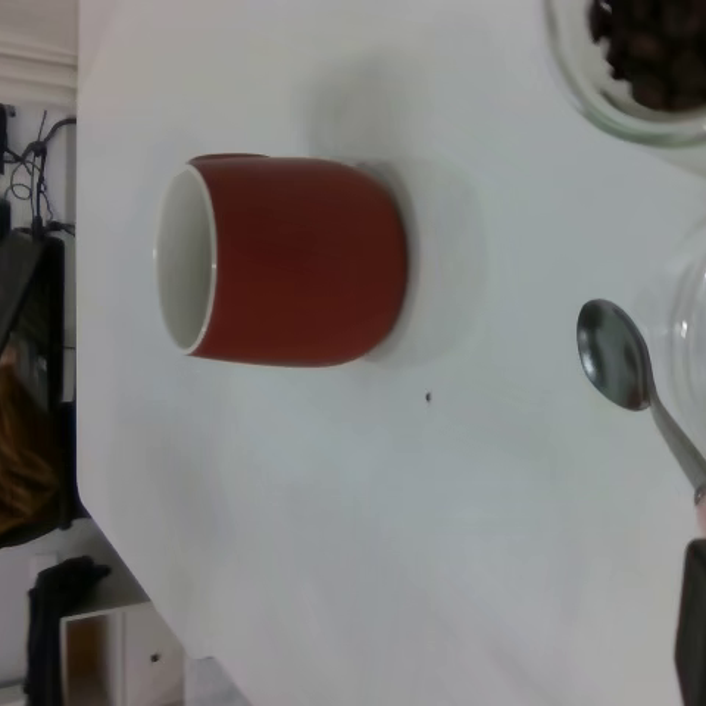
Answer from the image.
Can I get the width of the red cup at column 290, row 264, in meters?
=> 0.11 m
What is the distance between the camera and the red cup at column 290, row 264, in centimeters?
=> 35 cm
